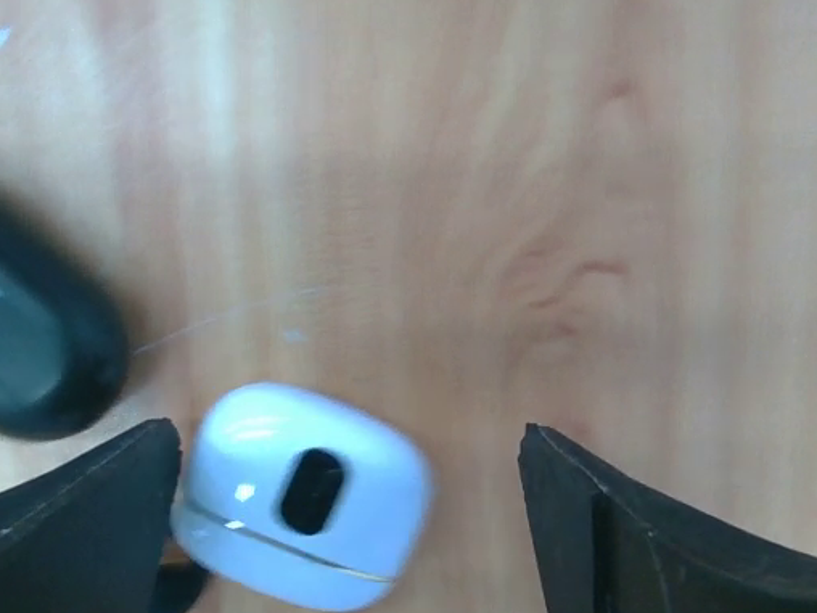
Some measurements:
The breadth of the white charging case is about 2 inches.
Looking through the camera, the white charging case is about 6 inches away.
